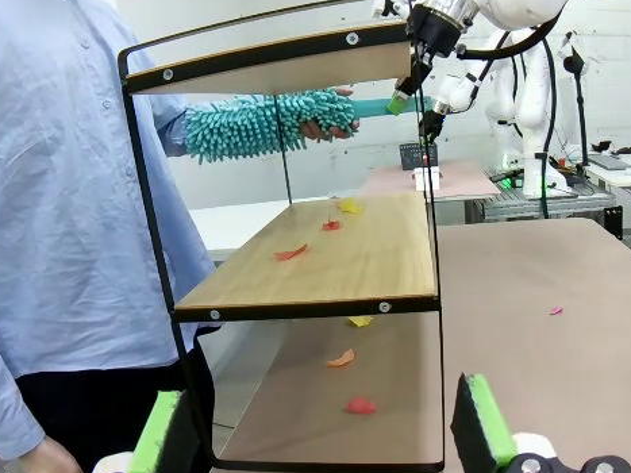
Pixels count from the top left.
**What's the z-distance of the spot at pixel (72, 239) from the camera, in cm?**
Roughly 48.3 centimeters.

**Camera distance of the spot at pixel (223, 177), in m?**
2.731 meters or so.

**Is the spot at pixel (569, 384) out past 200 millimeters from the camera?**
yes

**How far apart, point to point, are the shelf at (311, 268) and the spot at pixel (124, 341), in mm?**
Somewhere around 262 millimeters.

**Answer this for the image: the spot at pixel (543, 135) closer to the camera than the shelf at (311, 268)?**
no

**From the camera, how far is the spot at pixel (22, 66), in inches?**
I'd estimate 16.9 inches.

